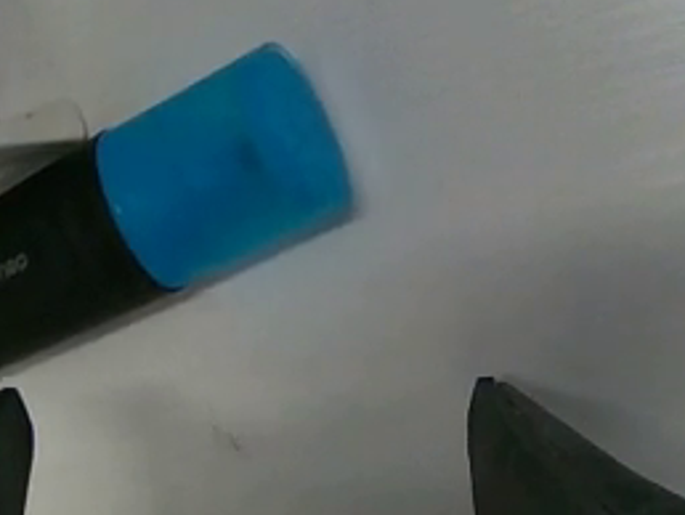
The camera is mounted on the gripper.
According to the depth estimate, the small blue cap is 6 in from the camera.
